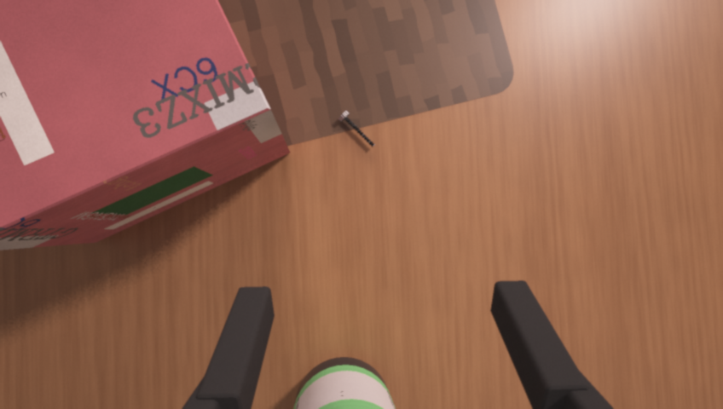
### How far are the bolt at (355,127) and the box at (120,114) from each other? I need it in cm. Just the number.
13.2

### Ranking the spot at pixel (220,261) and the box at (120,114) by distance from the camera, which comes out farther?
spot at pixel (220,261)

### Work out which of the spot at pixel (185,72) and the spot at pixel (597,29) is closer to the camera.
spot at pixel (185,72)

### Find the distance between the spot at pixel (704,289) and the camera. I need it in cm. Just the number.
27.5

